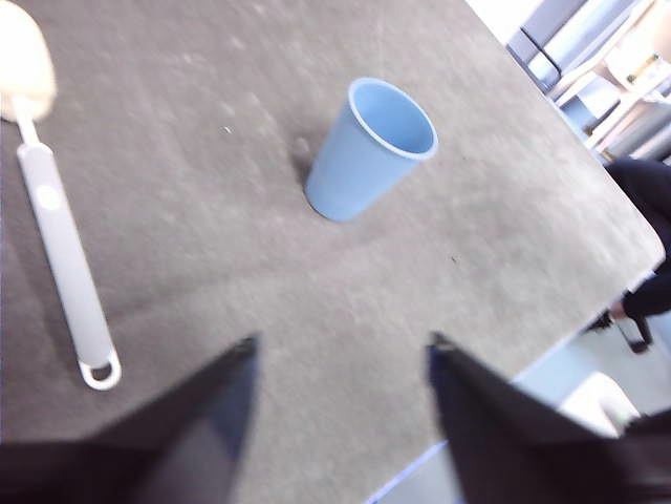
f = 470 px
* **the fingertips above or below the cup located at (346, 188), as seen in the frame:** below
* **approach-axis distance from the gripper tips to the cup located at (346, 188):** 0.275 metres
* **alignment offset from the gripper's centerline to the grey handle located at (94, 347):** 0.141 metres left / 0.074 metres down
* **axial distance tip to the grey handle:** 0.121 metres
